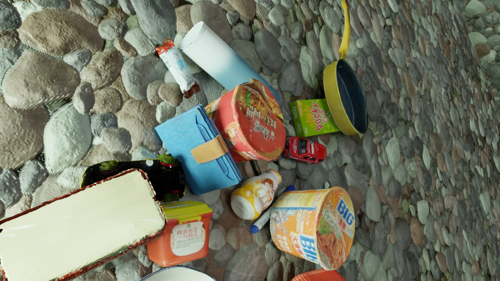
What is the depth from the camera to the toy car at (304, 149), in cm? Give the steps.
Edges: (285, 146), (326, 155)
Real size parallel to the image plane: about 9.3 cm
Size in the image = sqrt((326 - 285)^2 + (155 - 146)^2) = 42 px
Focal length: about 360 px
Depth = focal length * real size / size in the image = 360 * 9.3 / 42 = 79.7 cm
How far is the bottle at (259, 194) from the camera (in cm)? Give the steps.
Edges: (235, 214), (278, 172)
Real size parallel to the image plane: about 10.9 cm
Size in the image = sqrt((278 - 235)^2 + (214 - 172)^2) = 60 px
Depth = focal length * real size / size in the image = 360 * 10.9 / 60 = 65.4 cm
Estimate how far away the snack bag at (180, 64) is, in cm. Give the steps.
Edges: (162, 43), (194, 94)
Real size parallel to the image plane: about 10.2 cm
Size in the image = sqrt((194 - 162)^2 + (94 - 43)^2) = 60 px
Depth = focal length * real size / size in the image = 360 * 10.2 / 60 = 61.2 cm
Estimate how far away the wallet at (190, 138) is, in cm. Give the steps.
Edges: (179, 114), (220, 189)
Real size parallel to the image plane: about 13.2 cm
Size in the image = sqrt((220 - 179)^2 + (189 - 114)^2) = 85 px
Depth = focal length * real size / size in the image = 360 * 13.2 / 85 = 55.9 cm
